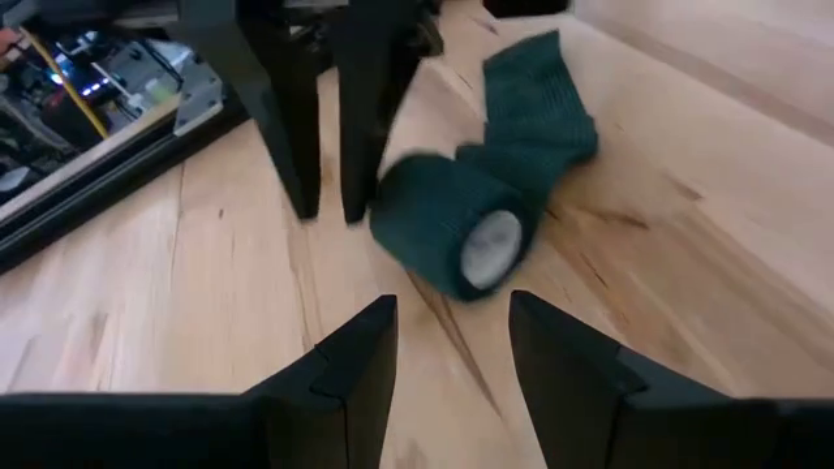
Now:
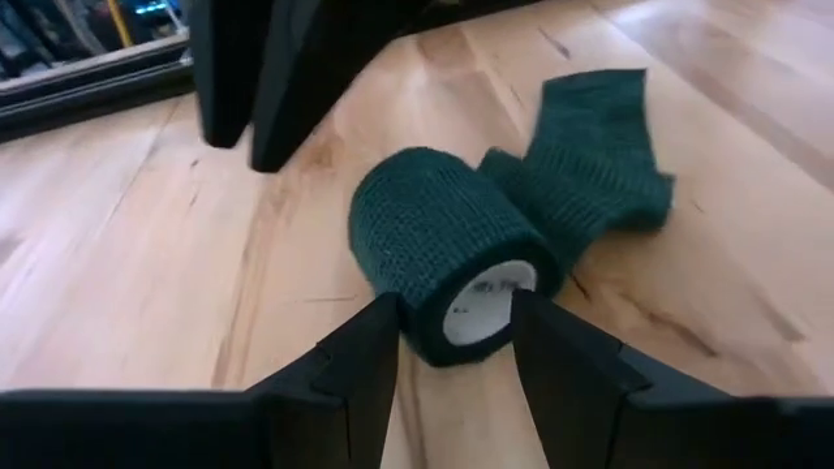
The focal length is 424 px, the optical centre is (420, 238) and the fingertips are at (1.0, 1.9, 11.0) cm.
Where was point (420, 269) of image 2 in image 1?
[431, 242]
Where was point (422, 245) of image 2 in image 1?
[428, 226]
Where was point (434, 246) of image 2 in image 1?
[437, 225]
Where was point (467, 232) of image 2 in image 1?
[458, 208]
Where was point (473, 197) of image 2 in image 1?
[457, 181]
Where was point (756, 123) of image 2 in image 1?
[649, 46]
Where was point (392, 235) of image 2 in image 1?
[405, 225]
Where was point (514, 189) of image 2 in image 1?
[484, 161]
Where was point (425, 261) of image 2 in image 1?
[433, 236]
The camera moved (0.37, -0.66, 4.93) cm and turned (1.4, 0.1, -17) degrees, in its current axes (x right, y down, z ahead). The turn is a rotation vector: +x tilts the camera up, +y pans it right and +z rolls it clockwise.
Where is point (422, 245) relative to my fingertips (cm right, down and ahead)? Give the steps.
In image 1: (428, 226)
Lens distortion: small
Without the rotation = (428, 226) rotated by (-1.4, -0.1, 17) degrees = (429, 239)
Parallax in x = 429 - 422 = 7 px, too small to triangulate
Estimated depth: about 11.3 cm
Right of the camera = (x - centre x) * depth / focal length = (422 - 420) * 11.3 / 424 = 0.1 cm
Down from the camera = (y - centre y) * depth / focal length = (245 - 238) * 11.3 / 424 = 0.2 cm
Offset = (right, down, depth) - fingertips = (0.1, 0.2, 11.3) - (1.0, 1.9, 11.0) = (-0.9, -1.7, 0.3) cm
Would the fingertips close on that exact spot? maybe
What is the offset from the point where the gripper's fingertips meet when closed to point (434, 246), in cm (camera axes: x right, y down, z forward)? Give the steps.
In image 1: (437, 225)
Lens distortion: small
Without the rotation = (437, 225) rotated by (-1.4, -0.1, 17) degrees = (438, 241)
Parallax in y = 241 - 246 = -5 px, too small to triangulate
Estimated depth: about 11.1 cm
Right of the camera = (x - centre x) * depth / focal length = (434 - 420) * 11.1 / 424 = 0.4 cm
Down from the camera = (y - centre y) * depth / focal length = (246 - 238) * 11.1 / 424 = 0.2 cm
Offset = (right, down, depth) - fingertips = (0.4, 0.2, 11.1) - (1.0, 1.9, 11.0) = (-0.6, -1.7, 0.1) cm
Would the fingertips close on that exact spot? maybe
